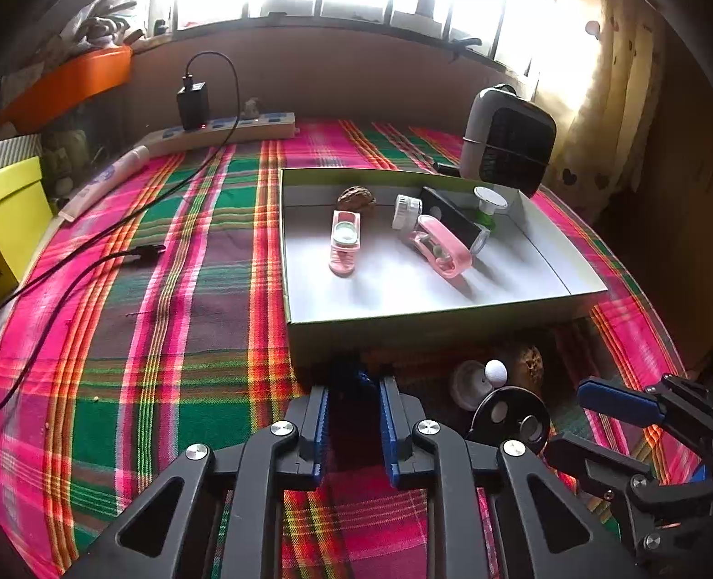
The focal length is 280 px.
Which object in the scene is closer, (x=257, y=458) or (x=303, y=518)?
(x=257, y=458)

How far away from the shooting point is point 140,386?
0.11m

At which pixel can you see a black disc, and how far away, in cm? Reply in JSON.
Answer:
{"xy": [512, 416], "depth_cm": 10.5}

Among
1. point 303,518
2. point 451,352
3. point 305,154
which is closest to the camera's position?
point 303,518

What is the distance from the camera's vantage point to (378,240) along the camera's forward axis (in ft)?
0.67

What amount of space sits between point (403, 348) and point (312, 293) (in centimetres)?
6.1

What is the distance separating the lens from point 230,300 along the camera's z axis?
0.15 metres

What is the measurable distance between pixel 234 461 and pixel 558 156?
0.91 m

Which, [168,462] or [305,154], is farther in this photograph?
[305,154]

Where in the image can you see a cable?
(80, 275)

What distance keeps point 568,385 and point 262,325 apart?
19.6 cm

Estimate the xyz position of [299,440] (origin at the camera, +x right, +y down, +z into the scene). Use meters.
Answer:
(-0.017, 0.045, 0.074)

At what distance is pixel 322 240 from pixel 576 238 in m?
0.34

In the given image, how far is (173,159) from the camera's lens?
0.29m

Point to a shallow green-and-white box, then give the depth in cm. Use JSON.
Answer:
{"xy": [581, 284], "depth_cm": 18.9}

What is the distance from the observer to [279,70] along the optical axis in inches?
15.49

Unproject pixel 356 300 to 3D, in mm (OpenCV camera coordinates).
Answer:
(0, 6, 162)

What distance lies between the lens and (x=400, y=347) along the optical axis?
5.15 inches

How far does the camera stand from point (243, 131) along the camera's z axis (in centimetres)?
32.7

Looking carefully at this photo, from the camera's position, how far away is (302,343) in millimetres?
112
